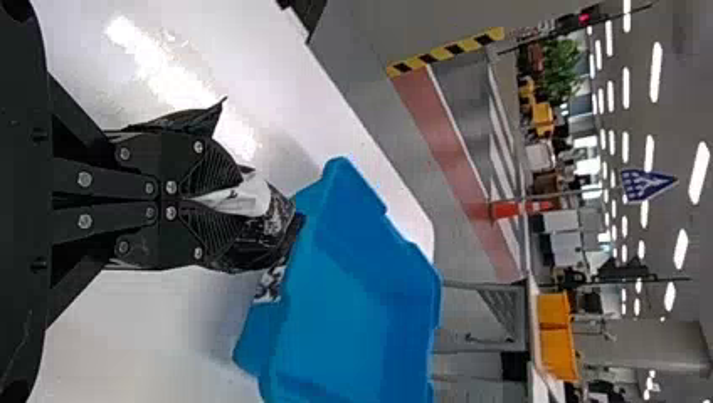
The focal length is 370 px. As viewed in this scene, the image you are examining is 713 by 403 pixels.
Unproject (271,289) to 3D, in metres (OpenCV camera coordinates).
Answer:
(-0.075, 0.079, 0.322)

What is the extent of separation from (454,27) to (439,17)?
11.6 centimetres

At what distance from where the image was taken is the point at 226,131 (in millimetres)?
350

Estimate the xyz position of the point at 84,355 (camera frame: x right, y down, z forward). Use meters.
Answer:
(-0.173, 0.099, 0.229)

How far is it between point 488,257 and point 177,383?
4735 mm

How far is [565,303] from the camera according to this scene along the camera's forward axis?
2089 millimetres

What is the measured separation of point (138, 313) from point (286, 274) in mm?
111

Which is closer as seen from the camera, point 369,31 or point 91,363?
point 91,363

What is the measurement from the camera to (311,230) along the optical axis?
33.5cm

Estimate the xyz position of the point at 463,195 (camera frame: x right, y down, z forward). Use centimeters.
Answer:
(115.8, -5.0, 396.4)

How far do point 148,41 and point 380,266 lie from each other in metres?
0.387

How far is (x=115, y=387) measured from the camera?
240 millimetres

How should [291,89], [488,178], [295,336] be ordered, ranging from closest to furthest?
[295,336] → [291,89] → [488,178]

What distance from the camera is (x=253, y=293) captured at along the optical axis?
34.6cm

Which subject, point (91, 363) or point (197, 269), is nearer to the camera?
point (91, 363)

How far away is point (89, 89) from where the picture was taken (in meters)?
0.252

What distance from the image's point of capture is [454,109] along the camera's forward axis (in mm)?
4071

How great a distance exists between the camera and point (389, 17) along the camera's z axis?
2.259 m

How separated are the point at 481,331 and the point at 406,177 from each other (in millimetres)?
2045

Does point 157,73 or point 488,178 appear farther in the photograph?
point 488,178

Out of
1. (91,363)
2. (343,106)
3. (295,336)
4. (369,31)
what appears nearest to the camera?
(91,363)

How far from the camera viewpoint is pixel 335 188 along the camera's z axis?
15.94 inches

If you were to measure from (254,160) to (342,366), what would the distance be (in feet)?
0.903
